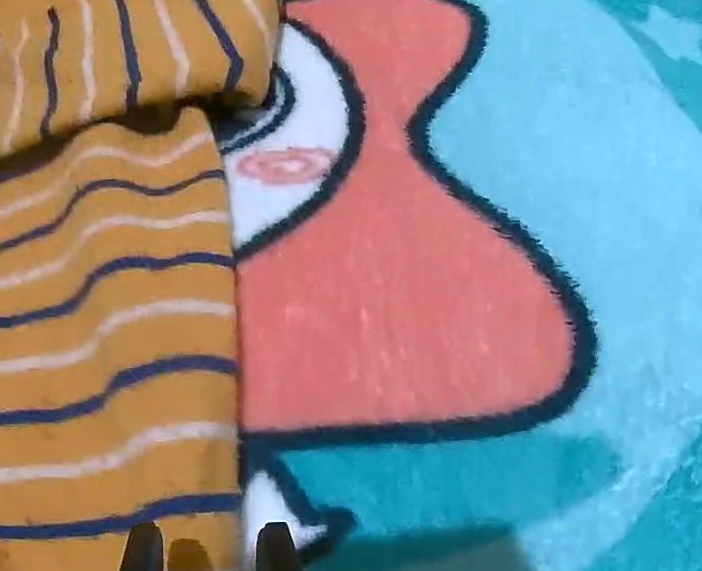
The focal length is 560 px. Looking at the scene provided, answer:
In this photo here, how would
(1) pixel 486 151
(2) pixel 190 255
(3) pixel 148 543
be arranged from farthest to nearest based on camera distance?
(1) pixel 486 151, (2) pixel 190 255, (3) pixel 148 543

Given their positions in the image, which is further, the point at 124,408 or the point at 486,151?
the point at 486,151

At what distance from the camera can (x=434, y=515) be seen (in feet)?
0.535

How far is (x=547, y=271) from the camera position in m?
0.206

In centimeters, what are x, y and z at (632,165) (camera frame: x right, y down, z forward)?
(13.3, -6.0, 23.3)

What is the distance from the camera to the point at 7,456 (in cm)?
15.8

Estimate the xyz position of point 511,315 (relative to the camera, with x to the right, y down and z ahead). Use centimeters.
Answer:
(5.9, 0.9, 19.7)

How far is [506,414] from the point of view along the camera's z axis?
180 mm

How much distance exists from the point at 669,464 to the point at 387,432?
10.7 centimetres

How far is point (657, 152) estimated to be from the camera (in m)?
0.238

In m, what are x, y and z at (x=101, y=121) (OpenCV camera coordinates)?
(-0.106, -0.077, 0.225)

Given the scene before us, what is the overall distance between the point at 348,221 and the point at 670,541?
0.168 meters

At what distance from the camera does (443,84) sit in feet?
0.826

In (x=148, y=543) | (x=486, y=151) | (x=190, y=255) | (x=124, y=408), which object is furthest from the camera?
(x=486, y=151)

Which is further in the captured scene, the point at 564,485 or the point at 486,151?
the point at 486,151

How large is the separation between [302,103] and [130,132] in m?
0.077

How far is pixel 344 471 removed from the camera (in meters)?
0.169

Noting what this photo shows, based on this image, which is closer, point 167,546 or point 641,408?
point 167,546

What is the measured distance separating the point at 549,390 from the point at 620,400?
0.029 metres

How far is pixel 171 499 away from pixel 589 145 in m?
0.226

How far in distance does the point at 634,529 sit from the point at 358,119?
0.635 ft

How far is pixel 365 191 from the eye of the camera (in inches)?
8.74

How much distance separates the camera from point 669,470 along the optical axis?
0.559 ft
